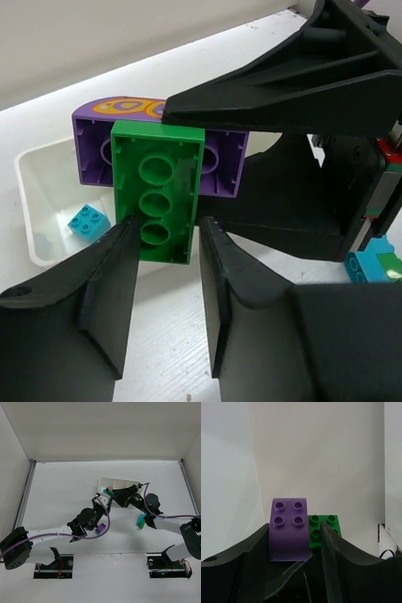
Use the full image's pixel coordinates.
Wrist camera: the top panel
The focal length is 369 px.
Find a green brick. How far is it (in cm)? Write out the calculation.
Pixel: (156, 188)
Edge pixels: (114, 188), (198, 196)
Size in the image = sqrt((198 - 114)^2 + (196 - 188)^2) = 84 px
True size: about 3.2 cm
Depth = focal length * true size / size in the image = 369 * 3.2 / 84 = 14.1 cm
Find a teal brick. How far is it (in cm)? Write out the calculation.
Pixel: (88, 223)
Edge pixels: (77, 236), (101, 212)
Size in the image = sqrt((101 - 77)^2 + (236 - 212)^2) = 34 px
True size: about 3.5 cm
Depth = focal length * true size / size in the image = 369 * 3.5 / 34 = 38.0 cm
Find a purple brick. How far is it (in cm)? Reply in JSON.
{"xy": [220, 152], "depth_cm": 14.7}
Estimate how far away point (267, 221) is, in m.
0.160
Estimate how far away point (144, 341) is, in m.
0.335
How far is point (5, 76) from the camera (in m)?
0.567
